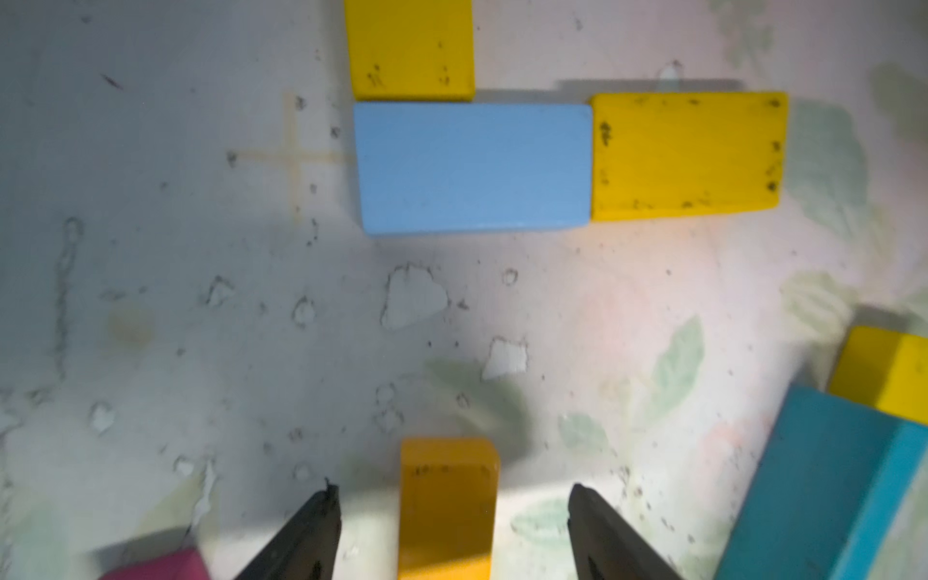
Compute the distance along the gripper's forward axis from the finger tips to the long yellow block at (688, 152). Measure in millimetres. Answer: 33 mm.
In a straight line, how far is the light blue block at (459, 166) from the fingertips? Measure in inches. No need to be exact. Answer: 3 in.
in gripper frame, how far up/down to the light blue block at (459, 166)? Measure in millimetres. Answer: 81 mm up.
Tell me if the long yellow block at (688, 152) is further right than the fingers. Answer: Yes.
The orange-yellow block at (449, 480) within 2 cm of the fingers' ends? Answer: Yes.
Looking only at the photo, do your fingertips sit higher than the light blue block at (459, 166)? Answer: No.
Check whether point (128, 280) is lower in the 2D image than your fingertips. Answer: No.
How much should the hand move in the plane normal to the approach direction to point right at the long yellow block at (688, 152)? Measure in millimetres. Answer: 62 mm to the right, 84 mm up.
